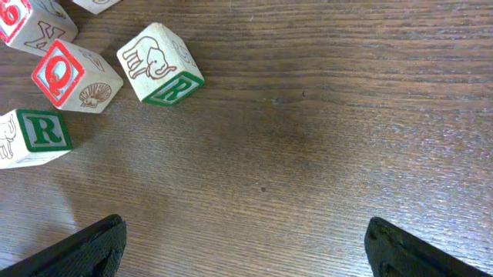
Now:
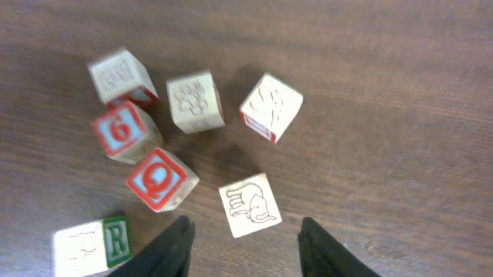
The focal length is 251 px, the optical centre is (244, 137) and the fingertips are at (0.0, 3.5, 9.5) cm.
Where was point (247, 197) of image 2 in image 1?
[143, 53]
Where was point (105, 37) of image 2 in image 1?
out of view
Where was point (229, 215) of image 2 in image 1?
[130, 78]
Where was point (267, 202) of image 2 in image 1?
[164, 53]
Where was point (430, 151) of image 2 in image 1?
out of view
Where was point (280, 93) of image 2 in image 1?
out of view
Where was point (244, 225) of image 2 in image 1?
[146, 84]
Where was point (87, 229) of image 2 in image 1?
[5, 119]
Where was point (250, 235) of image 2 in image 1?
[171, 108]
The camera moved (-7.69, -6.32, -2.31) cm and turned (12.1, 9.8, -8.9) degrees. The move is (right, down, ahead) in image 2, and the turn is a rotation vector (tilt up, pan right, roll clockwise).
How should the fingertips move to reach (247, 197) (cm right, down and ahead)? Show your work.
In image 1: (143, 53)
Lens distortion: small
Without the rotation = (143, 53) rotated by (-12.1, -9.8, 8.9) degrees = (107, 86)
Parallax in x = 107 - 247 = -140 px
Pixels from centre = 107 - 244 = -137 px
Depth = (focal length × move right - pixels from centre × move ahead) / parallax = (251 × (-7.69) - (-137) × (-2.31)) / (-140) = (-1930.19 - 316.47) / (-140) = -2246.66 / (-140) = 16.0 cm
Right of the camera = (x - centre x) × depth / focal length = (247 - 244) × 16.0 / 251 = 0.2 cm
Down from the camera = (y - centre y) × depth / focal length = (197 - 137) × 16.0 / 251 = 3.8 cm
Offset = (right, down, depth) - fingertips = (0.2, 3.8, 16.0) - (0.0, 3.5, 9.5) = (0.2, 0.3, 6.5) cm
If I closed now, would that point be between the fingertips? no
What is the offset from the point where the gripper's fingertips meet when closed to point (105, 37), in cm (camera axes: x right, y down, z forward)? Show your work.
In image 1: out of view, so can't triangulate
Estimated depth ≈ 22.1 cm
Right of the camera ≈ -12.3 cm
Down from the camera ≈ -9.0 cm
Offset = (right, down, depth) - fingertips = (-12.3, -9.0, 22.1) - (0.0, 3.5, 9.5) = (-12.3, -12.5, 12.6) cm
If I closed now, would that point be between the fingertips? no
